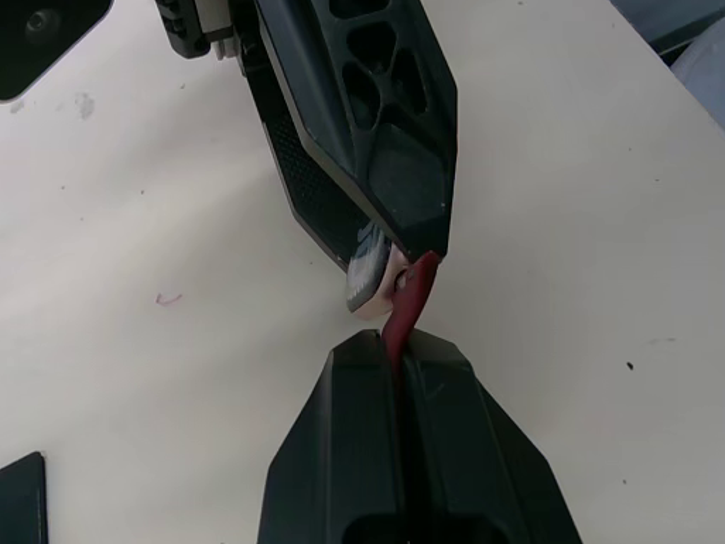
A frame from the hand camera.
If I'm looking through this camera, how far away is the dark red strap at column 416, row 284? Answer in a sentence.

It's roughly 93 mm from the lens.

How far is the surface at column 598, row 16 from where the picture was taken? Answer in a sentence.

That's 194 mm.

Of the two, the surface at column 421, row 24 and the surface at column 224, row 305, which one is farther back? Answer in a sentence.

I'd go with the surface at column 224, row 305.

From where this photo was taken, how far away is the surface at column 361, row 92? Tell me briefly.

Estimated at 94 mm.

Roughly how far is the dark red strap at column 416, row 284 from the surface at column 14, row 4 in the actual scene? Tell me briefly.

Close to 100 mm.

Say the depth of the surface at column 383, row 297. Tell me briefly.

Estimated at 107 mm.

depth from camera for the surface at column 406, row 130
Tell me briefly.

Close to 94 mm.

